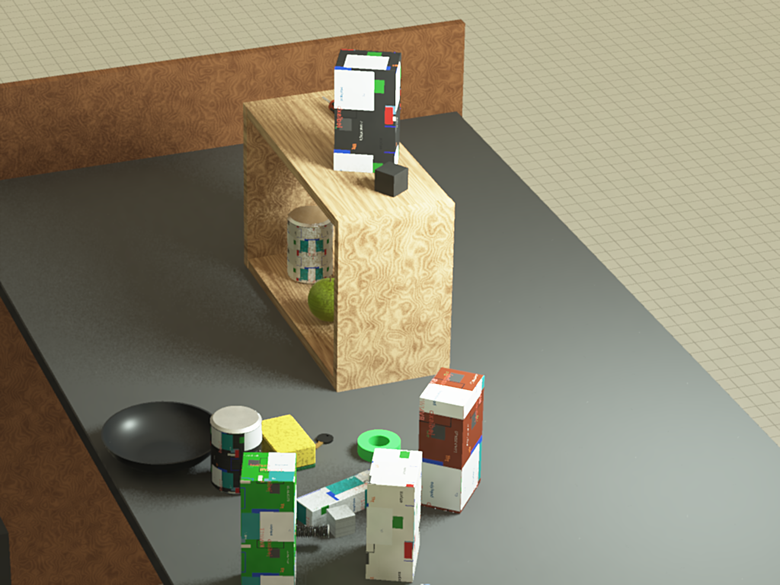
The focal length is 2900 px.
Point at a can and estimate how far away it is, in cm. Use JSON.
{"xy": [231, 444], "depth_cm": 413.8}
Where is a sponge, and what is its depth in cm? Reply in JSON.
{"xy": [288, 440], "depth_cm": 424.1}
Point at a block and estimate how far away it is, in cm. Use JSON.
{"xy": [340, 521], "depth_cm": 407.9}
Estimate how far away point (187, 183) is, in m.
5.06
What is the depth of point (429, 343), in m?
4.47
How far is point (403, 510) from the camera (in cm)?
394.0
